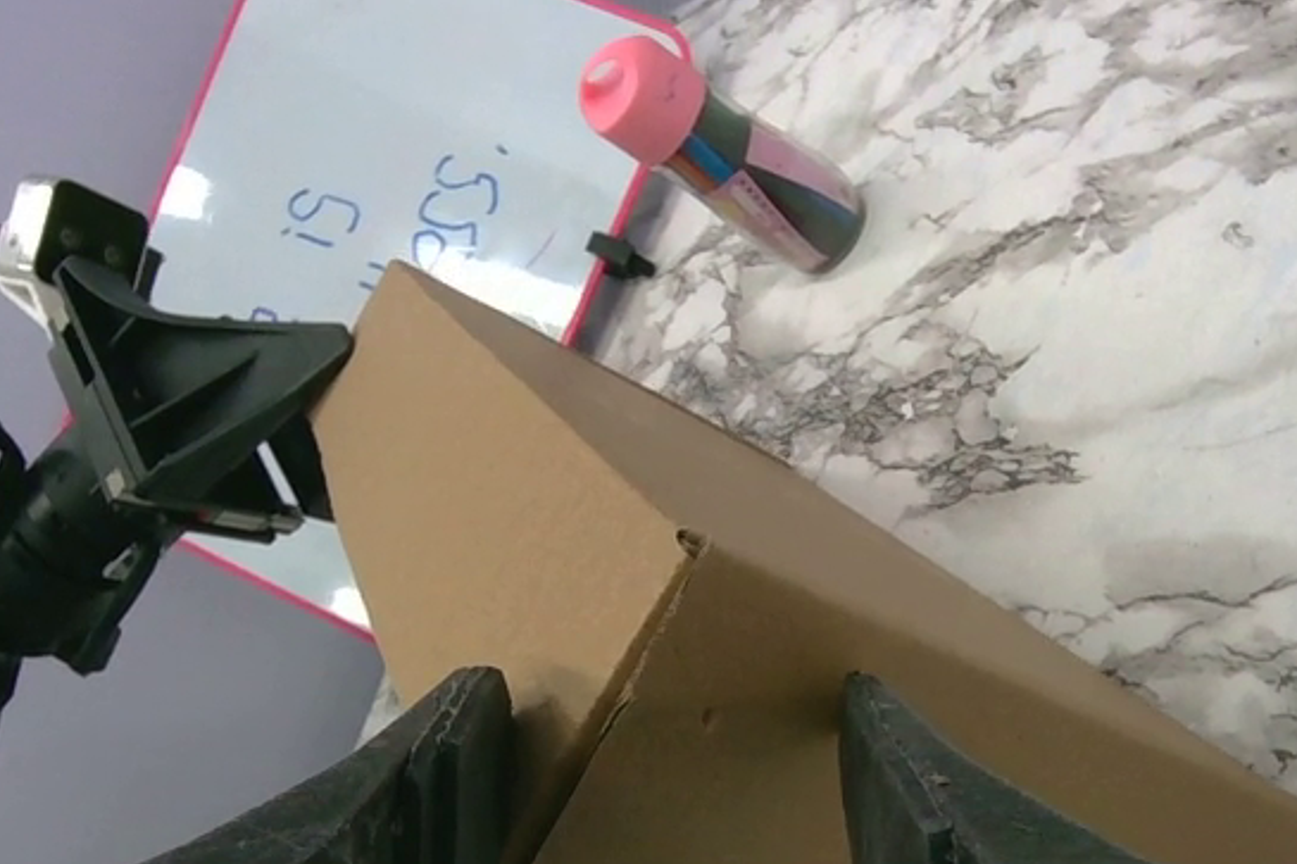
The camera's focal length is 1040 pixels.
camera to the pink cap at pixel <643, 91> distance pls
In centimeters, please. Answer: 39.6
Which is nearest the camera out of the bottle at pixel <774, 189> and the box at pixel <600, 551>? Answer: box
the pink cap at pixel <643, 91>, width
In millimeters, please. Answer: 47
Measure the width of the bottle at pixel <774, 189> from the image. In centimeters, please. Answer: 3.8
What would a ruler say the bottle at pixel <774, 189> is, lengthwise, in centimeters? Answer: 13.4
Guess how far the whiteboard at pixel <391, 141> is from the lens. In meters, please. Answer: 0.645
